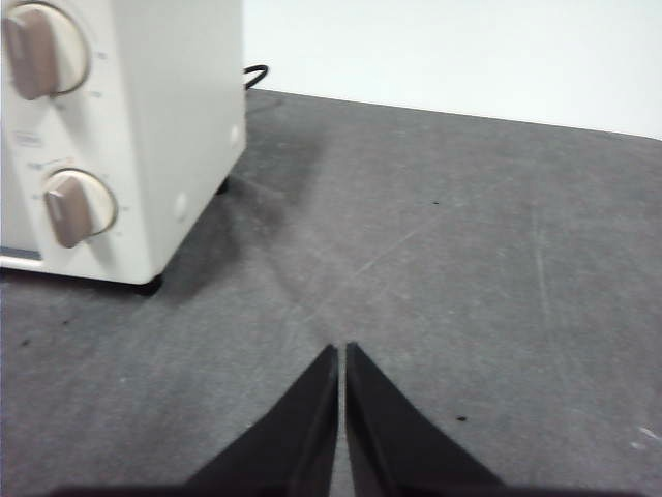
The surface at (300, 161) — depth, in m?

Approx. 0.493 m

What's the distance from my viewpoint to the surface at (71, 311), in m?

Approx. 0.282 m

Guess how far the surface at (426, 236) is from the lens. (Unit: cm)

Approx. 39.3 cm

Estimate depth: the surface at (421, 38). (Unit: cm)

Approx. 62.7 cm

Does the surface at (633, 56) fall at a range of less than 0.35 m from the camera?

No

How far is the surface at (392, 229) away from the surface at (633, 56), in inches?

Approx. 18.2 in

